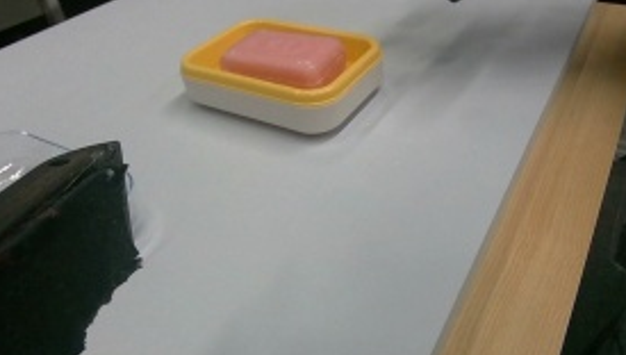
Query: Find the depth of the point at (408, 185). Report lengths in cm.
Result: 27.8 centimetres
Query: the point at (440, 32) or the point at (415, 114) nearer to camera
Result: the point at (415, 114)
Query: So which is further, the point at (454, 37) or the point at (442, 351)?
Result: the point at (454, 37)
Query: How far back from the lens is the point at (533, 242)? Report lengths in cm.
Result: 25.9 centimetres
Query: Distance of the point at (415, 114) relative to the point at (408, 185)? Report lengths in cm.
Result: 7.3 centimetres
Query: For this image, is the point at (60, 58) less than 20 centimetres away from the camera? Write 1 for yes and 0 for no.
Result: 0
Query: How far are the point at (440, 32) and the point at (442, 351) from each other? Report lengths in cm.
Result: 29.8 centimetres
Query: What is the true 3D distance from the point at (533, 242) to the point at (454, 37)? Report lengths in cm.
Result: 21.9 centimetres
